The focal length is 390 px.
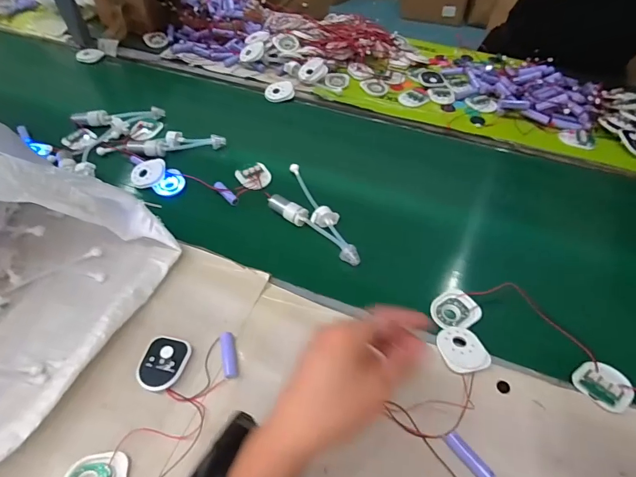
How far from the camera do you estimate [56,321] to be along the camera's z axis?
479 millimetres

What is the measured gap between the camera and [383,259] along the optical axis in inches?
27.69

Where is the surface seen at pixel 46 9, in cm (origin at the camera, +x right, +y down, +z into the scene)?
(-75.1, -63.5, 108.1)

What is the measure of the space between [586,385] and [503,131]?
0.469m

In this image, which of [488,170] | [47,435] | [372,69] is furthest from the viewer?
[372,69]

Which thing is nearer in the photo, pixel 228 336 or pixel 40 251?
pixel 228 336

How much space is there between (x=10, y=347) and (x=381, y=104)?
2.279ft

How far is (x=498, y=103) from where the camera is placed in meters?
0.753

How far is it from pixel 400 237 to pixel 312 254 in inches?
6.39

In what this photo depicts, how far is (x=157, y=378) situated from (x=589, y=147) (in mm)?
759

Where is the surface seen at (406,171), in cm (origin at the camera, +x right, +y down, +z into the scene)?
(16.0, -12.0, 70.3)

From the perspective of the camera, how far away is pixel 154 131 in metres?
0.732

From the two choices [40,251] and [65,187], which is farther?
[40,251]

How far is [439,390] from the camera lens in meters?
0.408

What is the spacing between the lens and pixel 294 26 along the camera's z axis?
92.2 centimetres

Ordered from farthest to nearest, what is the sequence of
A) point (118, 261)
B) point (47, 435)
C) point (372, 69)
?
point (372, 69)
point (118, 261)
point (47, 435)

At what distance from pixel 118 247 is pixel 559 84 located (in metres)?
0.815

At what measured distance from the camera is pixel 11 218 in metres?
0.571

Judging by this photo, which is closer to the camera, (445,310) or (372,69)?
(445,310)

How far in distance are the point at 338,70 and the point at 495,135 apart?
355mm

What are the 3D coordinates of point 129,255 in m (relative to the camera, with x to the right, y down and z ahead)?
(-0.252, 0.022, 0.521)

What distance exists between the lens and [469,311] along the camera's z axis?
1.561 feet

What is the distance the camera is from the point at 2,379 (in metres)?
0.433
